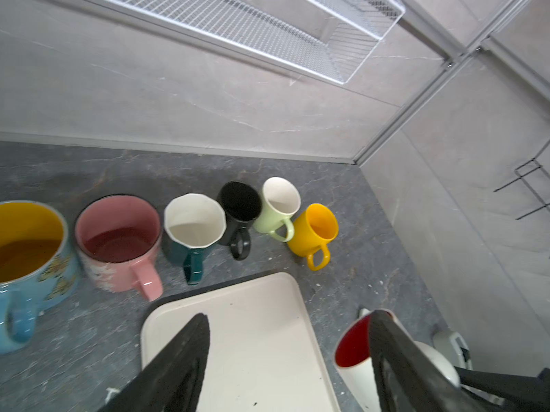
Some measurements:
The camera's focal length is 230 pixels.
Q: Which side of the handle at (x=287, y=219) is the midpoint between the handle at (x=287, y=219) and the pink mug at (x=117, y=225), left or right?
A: left
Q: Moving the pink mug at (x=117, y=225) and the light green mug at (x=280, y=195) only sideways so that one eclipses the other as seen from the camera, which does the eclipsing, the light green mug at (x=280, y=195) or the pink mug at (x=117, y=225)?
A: the pink mug
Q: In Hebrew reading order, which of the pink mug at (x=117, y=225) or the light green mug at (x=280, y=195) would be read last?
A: the pink mug
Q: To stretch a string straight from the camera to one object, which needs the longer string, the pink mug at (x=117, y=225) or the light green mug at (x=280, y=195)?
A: the light green mug
